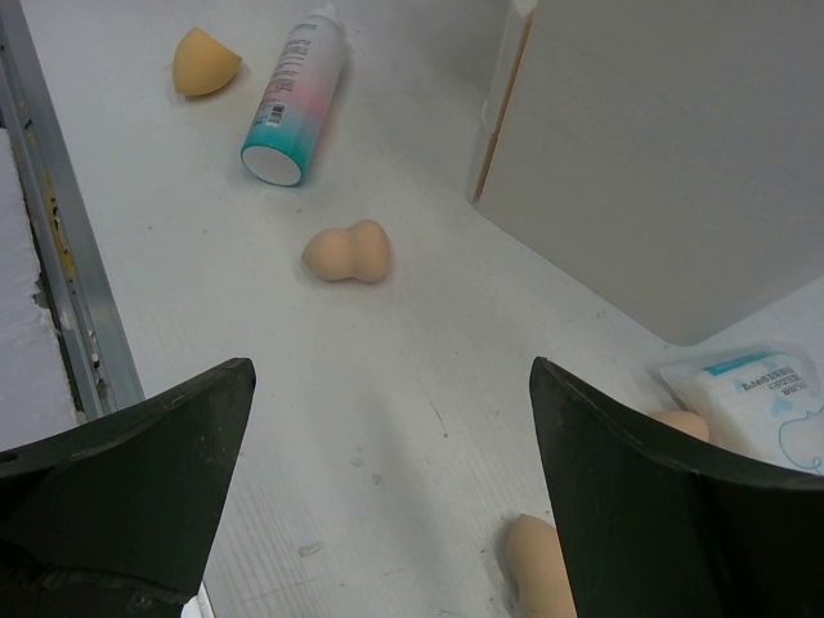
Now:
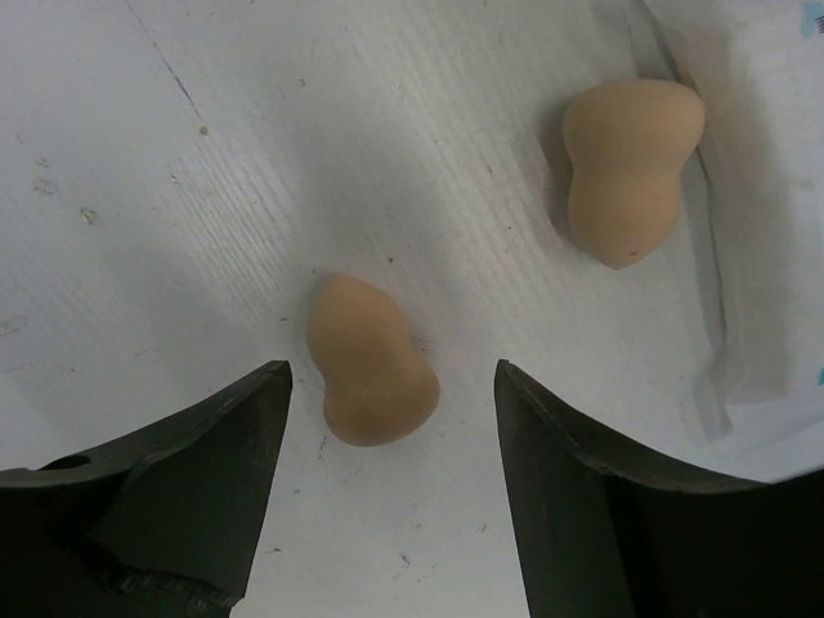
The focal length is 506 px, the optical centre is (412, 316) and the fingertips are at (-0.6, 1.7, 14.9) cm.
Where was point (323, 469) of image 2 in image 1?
out of view
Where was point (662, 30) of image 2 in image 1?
[672, 389]
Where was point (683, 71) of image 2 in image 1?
[688, 406]
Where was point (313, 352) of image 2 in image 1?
[505, 571]
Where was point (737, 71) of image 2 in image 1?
[715, 405]
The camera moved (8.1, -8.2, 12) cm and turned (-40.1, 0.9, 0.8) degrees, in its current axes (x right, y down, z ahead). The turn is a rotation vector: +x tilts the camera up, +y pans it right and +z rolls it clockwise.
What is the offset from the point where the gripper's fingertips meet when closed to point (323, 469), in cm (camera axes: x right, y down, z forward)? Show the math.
In image 1: out of view, so can't triangulate
Estimated depth: about 20.2 cm
Right of the camera = (x - centre x) * depth / focal length = (323 - 412) * 20.2 / 506 = -3.6 cm
Down from the camera = (y - centre y) * depth / focal length = (469 - 316) * 20.2 / 506 = 6.1 cm
Offset = (right, down, depth) - fingertips = (-3.6, 6.1, 20.2) - (-0.6, 1.7, 14.9) = (-3.0, 4.4, 5.3) cm
Between the fingers? no
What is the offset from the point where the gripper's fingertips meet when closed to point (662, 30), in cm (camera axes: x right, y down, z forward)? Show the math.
In image 1: (672, 389)
Lens distortion: small
Without the rotation = (672, 389) rotated by (40.1, -0.9, -0.8) degrees = (703, -2)
Disparity in x = 703 - 662 = 41 px
Pixels from centre = 703 - 412 = 291 px
Depth = (focal length * move right - pixels from centre * move ahead) / disparity = (506 * 8.1 - 291 * 12) / 41 = (4098.6 - 3492) / 41 = 606.6 / 41 = 14.8 cm
Right of the camera: about 7.4 cm
Down from the camera: about -8.5 cm
Offset = (right, down, depth) - fingertips = (7.4, -8.5, 14.8) - (-0.6, 1.7, 14.9) = (8.0, -10.2, -0.1) cm
Between the fingers? no
